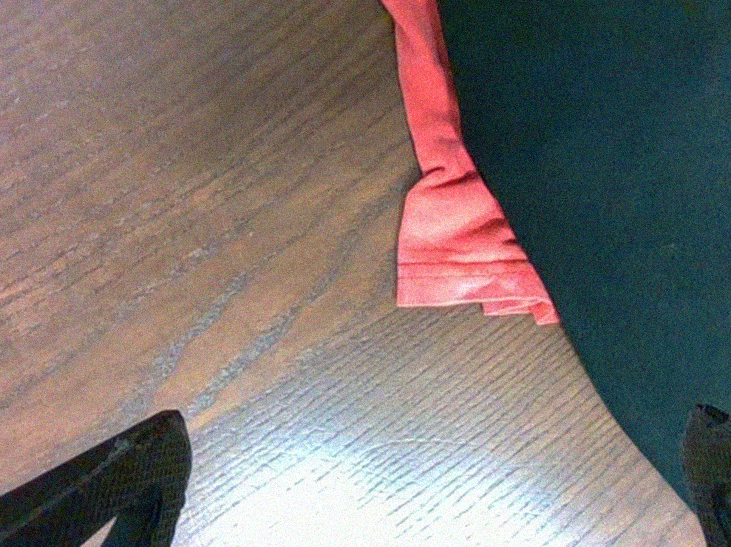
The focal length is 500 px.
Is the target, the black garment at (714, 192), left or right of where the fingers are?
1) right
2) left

1

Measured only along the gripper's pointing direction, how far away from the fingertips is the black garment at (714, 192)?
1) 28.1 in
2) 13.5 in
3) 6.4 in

3

